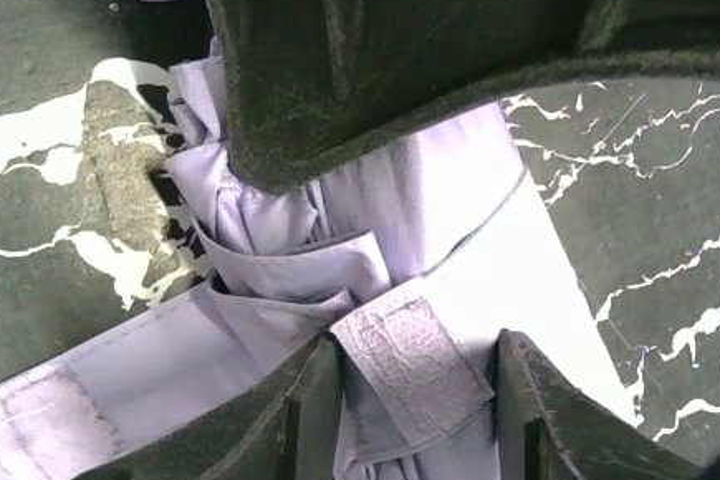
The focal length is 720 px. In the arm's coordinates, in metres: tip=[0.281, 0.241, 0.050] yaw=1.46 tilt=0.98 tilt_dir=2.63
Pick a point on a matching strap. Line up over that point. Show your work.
Matching strap: at (33, 421)
Going straight down, the gripper lands at: (415, 345)
Gap right in the image: about -0.069 m
Gap up in the image: about -0.015 m
Image right, in the arm's axes = (cos(yaw), sin(yaw)) = (cos(1.46), sin(1.46)) = (0.111, 0.994)
Image up, in the arm's axes = (-sin(yaw), cos(yaw)) = (-0.994, 0.111)
Move = gap right * image right + gap up * image up = -0.069 * (0.111, 0.994) + (-0.015) * (-0.994, 0.111) = (0.007, -0.070) m
New position = tip + move = (0.281, 0.241) + (0.007, -0.070) = (0.288, 0.171) m
Length of the move = sqrt(0.007^2 + (-0.070)^2) = 0.070 m
Already lined up (within 0.02 m)? 0.070 >= 0.02, so no
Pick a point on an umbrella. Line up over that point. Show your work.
Umbrella: at (446, 222)
Going straight down, the gripper lands at: (415, 345)
Gap right in the image: about 0.001 m
Gap up in the image: about 0.025 m
Image right, in the arm's axes = (cos(yaw), sin(yaw)) = (cos(1.46), sin(1.46)) = (0.111, 0.994)
Image up, in the arm's axes = (-sin(yaw), cos(yaw)) = (-0.994, 0.111)
Move = gap right * image right + gap up * image up = 0.001 * (0.111, 0.994) + 0.025 * (-0.994, 0.111) = (-0.025, 0.004) m
New position = tip + move = (0.281, 0.241) + (-0.025, 0.004) = (0.256, 0.245) m
Length of the move = sqrt((-0.025)^2 + 0.004^2) = 0.025 m
Already lined up (within 0.02 m)? 0.025 >= 0.02, so no
